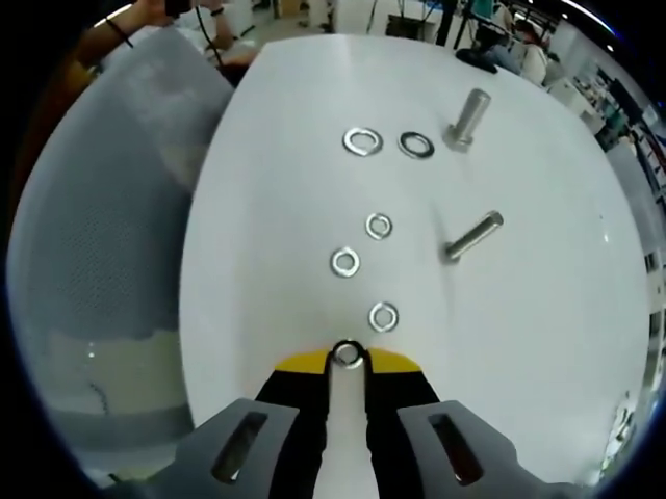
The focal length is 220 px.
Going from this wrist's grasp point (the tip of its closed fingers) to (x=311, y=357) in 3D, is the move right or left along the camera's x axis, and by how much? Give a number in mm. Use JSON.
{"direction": "left", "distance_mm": 17}

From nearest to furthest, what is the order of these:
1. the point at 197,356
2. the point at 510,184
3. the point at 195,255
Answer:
the point at 197,356 < the point at 195,255 < the point at 510,184

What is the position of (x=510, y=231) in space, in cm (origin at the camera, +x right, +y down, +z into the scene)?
(14.9, -2.0, 15.2)

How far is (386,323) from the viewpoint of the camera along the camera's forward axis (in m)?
0.13

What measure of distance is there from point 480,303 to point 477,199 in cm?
8.9

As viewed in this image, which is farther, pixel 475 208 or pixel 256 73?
pixel 256 73

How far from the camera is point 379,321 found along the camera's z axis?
0.13 meters

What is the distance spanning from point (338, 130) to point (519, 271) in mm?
205

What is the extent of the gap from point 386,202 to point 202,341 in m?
0.17

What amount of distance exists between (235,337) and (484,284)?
0.591 ft

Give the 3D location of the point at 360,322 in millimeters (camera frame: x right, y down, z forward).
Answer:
(12, 43, 132)

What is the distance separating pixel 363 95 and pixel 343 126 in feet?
0.22

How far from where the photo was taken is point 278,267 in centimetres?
14.3

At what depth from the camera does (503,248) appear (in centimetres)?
14.7

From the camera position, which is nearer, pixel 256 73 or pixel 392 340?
pixel 392 340

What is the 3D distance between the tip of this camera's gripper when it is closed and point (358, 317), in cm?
2.4

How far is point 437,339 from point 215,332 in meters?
0.15

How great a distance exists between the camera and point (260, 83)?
8.76 inches

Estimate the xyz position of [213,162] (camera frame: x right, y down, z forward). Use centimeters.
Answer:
(-12.3, -8.9, 17.5)

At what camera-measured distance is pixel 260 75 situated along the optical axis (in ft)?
0.76

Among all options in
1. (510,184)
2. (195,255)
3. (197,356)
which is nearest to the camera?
(197,356)

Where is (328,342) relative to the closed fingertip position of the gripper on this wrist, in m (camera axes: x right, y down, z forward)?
(-0.012, -0.007, 0.003)

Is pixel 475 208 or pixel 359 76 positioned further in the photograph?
pixel 359 76

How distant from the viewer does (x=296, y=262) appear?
14.4 cm

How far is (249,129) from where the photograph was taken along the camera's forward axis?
0.616 ft

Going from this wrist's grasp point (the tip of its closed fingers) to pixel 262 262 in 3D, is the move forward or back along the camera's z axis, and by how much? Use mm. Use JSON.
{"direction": "forward", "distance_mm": 19}

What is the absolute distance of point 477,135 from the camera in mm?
189
